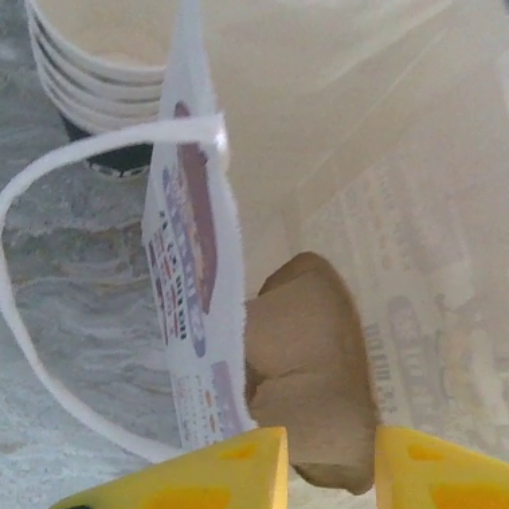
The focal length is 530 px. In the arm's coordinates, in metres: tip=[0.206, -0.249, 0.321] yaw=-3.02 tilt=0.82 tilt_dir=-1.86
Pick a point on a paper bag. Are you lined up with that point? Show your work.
Paper bag: pixel (395, 151)
Going straight down, the gripper lands at: (156, 426)
Error right in the picture: about 0.086 m
Error up in the picture: about 0.137 m
Picture right, in the arm's axes = (cos(yaw), sin(yaw)) = (cos(-3.02), sin(-3.02)) = (-0.993, -0.121)
Picture up, in the arm's axes = (-sin(yaw), cos(yaw)) = (0.121, -0.993)
Move = error right * picture right + error up * picture up = 0.086 * (-0.993, -0.121) + 0.137 * (0.121, -0.993) = (-0.069, -0.146) m
Goal = tip + move = (0.206, -0.249) + (-0.069, -0.146) = (0.137, -0.395) m
Length of the move = sqrt((-0.069)^2 + (-0.146)^2) = 0.161 m
Lined up (within 0.02 m)? 0.161 >= 0.02, so no
